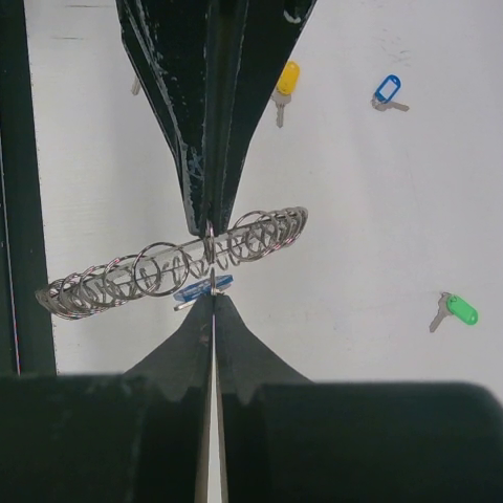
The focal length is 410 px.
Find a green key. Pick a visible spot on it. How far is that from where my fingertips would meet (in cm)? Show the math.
Where the fingertips would meet: at (213, 305), depth ≈ 14.9 cm
Green key: at (461, 309), depth ≈ 49.7 cm
Ahead = object depth − fingertip depth = 49.7 − 14.9 = 34.8 cm
Right of the fingertips ≈ 30.1 cm
Down from the fingertips ≈ 4.7 cm
Total distance = √(ahead² + right² + down²) = √(34.8² + 30.1² + 4.7²) = 46.3 cm
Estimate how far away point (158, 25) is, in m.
0.094
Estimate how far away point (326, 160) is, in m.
0.496
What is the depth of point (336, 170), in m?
0.497
